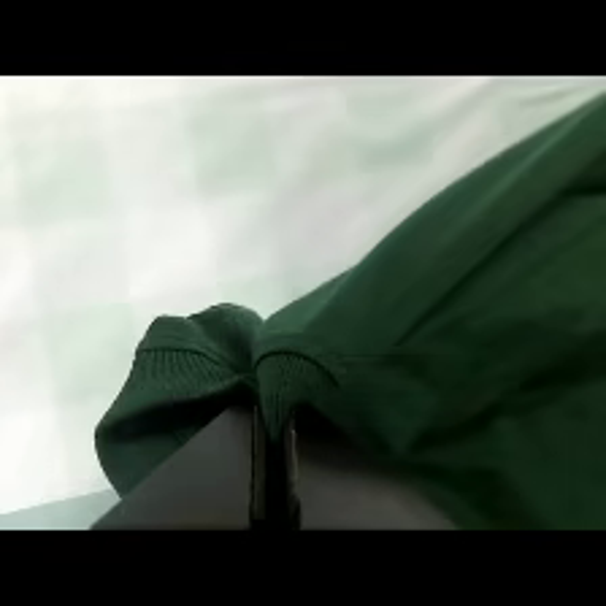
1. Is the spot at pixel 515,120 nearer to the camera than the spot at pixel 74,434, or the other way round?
The spot at pixel 74,434.
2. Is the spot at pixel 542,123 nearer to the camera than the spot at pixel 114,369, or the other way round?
The spot at pixel 114,369.
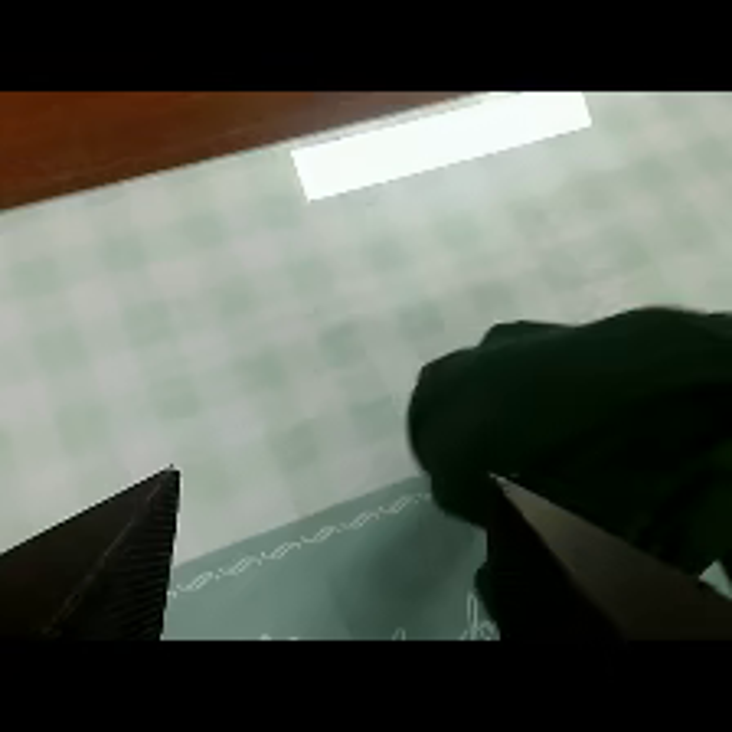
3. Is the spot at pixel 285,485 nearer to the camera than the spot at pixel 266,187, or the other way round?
The spot at pixel 285,485.
